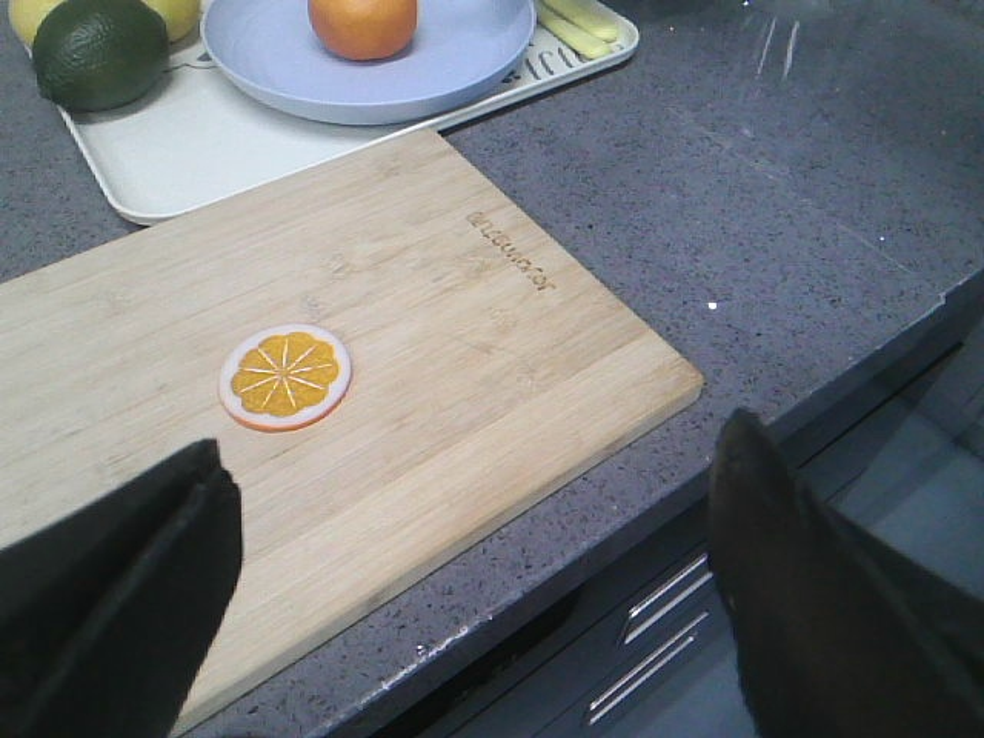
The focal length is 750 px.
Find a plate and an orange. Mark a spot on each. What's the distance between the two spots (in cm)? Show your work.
Plate: pixel (469, 42), depth ≈ 55.3 cm
Orange: pixel (357, 29), depth ≈ 49.5 cm
Gap in the image plane ≈ 7.3 cm
Depth gap = 55.3 - 49.5 = 5.8 cm
Total distance = sqrt(gap in the image plane^2 + depth gap^2) = sqrt(7.3^2 + 5.8^2) = 9.3 cm
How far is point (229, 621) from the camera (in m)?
0.27
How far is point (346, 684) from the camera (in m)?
0.27
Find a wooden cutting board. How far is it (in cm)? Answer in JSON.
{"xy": [503, 372], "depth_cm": 34.7}
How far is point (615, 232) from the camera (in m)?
0.42
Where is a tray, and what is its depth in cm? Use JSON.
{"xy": [196, 145], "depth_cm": 47.1}
